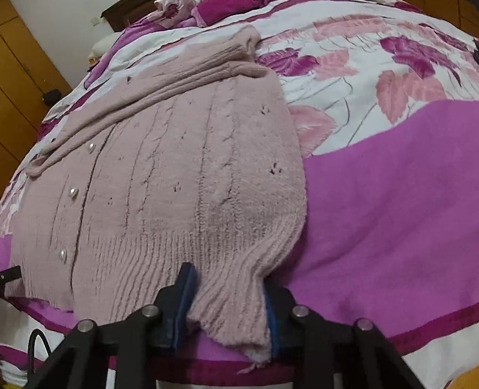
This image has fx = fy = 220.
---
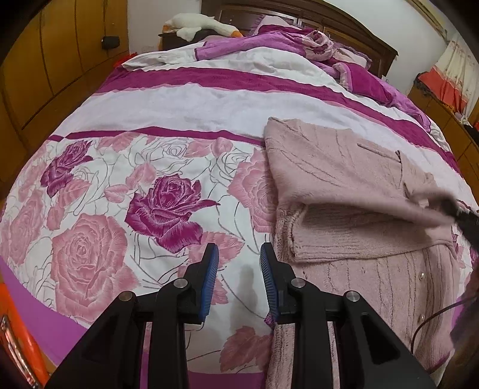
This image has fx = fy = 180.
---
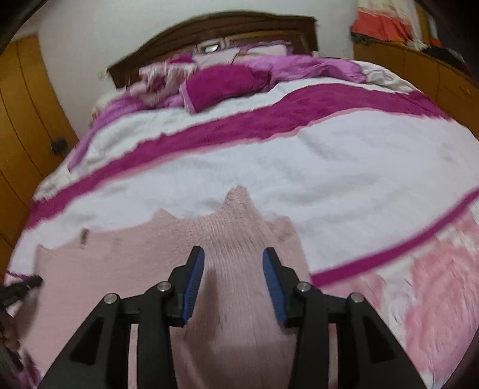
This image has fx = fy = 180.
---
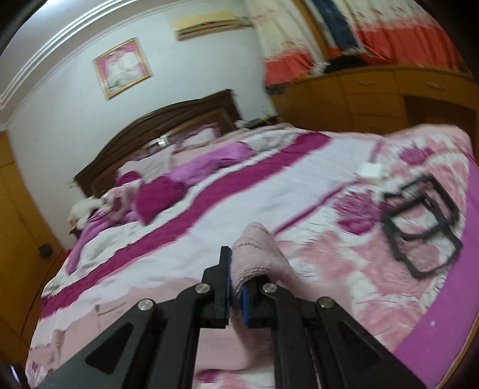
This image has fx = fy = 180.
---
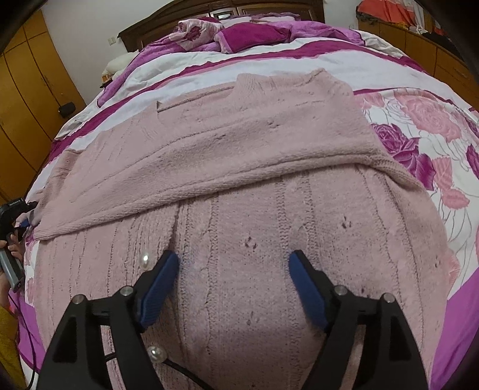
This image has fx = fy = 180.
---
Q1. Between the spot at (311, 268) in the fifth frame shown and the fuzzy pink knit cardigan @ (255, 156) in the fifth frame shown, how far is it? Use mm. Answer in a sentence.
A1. They're about 87 mm apart.

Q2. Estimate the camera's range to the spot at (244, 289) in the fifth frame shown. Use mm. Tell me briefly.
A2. About 93 mm.

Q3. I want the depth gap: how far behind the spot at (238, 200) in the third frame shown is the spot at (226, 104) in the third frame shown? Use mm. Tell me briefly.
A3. Roughly 258 mm farther from the camera.

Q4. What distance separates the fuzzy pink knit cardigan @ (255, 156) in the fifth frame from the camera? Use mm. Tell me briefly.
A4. Depth: 132 mm.

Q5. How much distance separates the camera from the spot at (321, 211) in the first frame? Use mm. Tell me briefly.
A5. 112 mm, roughly.

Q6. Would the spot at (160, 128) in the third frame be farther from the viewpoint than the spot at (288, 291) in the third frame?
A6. Yes.

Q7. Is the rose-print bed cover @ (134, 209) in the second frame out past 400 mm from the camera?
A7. No.

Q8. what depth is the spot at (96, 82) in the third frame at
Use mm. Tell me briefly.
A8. Roughly 1260 mm.

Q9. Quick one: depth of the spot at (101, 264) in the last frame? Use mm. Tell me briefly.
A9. Roughly 117 mm from the viewpoint.

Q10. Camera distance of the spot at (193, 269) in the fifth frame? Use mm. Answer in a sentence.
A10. I'd say 103 mm.

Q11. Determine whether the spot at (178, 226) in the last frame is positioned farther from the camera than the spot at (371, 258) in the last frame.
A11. Yes.

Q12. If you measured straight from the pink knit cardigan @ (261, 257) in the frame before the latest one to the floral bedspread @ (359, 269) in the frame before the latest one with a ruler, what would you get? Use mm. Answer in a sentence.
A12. I'd say 172 mm.

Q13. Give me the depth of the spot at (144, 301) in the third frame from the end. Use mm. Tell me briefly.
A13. 65 mm, roughly.

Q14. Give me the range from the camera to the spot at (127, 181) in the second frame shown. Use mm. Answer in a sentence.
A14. It's roughly 192 mm from the lens.

